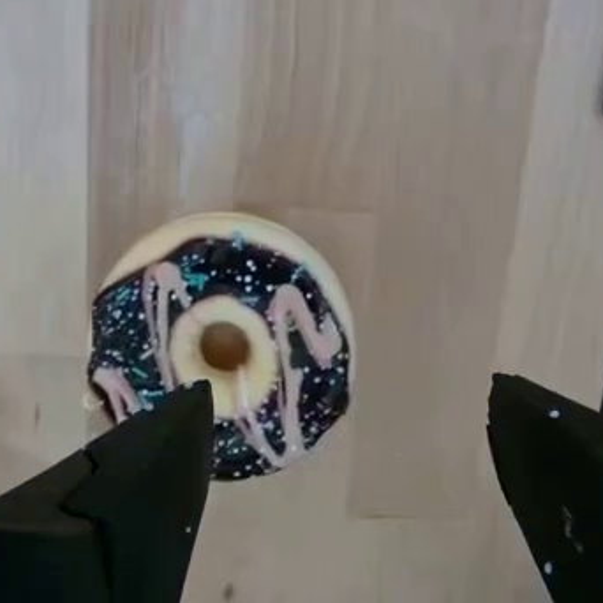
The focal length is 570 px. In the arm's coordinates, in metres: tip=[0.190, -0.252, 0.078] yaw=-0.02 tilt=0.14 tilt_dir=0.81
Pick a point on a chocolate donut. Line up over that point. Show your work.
Chocolate donut: at (221, 304)
Spot straight below the gripper: (309, 307)
Offset right in the image ≈ -0.025 m
Offset up in the image ≈ 0.001 m
Image right, in the arm's axes = (cos(yaw), sin(yaw)) = (cos(-0.02), sin(-0.02)) = (1.000, -0.020)
Image up, in the arm's axes = (-sin(yaw), cos(yaw)) = (0.020, 1.000)
Move = offset right × image right + offset up × image up = -0.025 × (1.000, -0.020) + 0.001 × (0.020, 1.000) = (-0.025, 0.002) m
Goal = tip + move = (0.190, -0.252) + (-0.025, 0.002) = (0.165, -0.250) m
Distance to move = √((-0.025)² + 0.002²) = 0.025 m
Lined up before the move (within 0.02 m)? 0.025 ≥ 0.02, so no
